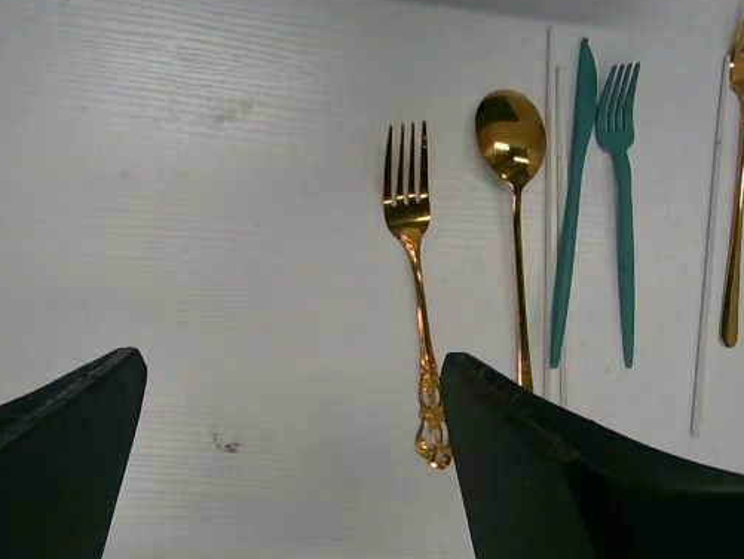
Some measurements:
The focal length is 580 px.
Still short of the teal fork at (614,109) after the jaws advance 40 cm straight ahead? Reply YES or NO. NO.
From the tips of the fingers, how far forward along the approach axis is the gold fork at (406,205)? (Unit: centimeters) Still 16.5 cm.
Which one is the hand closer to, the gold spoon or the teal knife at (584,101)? The closer one is the gold spoon.
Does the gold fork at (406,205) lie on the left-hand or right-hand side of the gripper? Right, that's it.
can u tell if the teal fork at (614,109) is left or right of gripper That's right.
